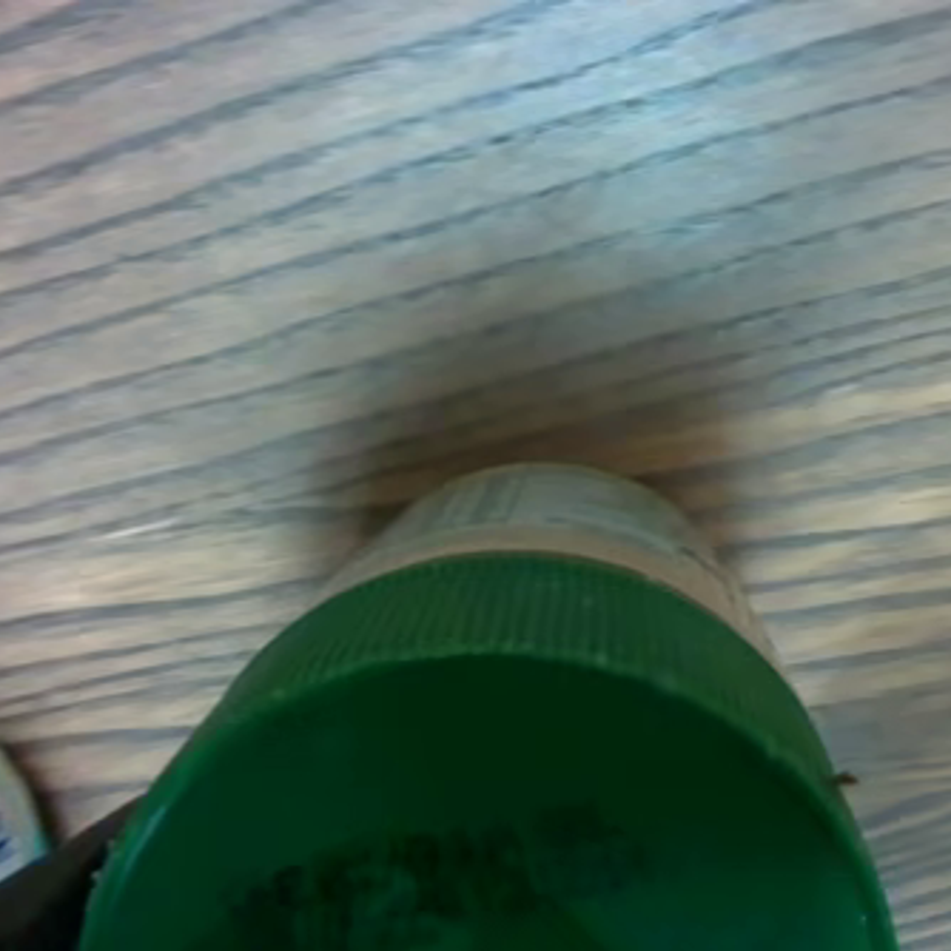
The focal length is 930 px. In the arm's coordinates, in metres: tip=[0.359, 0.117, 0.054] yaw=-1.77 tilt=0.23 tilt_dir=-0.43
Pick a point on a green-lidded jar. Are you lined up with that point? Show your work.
Green-lidded jar: pixel (496, 824)
Spot straight below the gripper: (599, 643)
Gap right in the image ≈ -0.010 m
Gap up in the image ≈ 0.019 m (measured parallel to the ground, though from here the point appears below the landing spot)
Image right, in the arm's axes = (cos(yaw), sin(yaw)) = (cos(-1.77), sin(-1.77)) = (-0.198, -0.980)
Image up, in the arm's axes = (-sin(yaw), cos(yaw)) = (0.980, -0.198)
Move = gap right × image right + gap up × image up = -0.010 × (-0.198, -0.980) + 0.019 × (0.980, -0.198) = (0.021, 0.006) m
Goal = tip + move = (0.359, 0.117) + (0.021, 0.006) = (0.380, 0.123) m
Length of the move = √(0.021² + 0.006²) = 0.022 m
Lined up (within 0.02 m)? 0.022 ≥ 0.02, so no
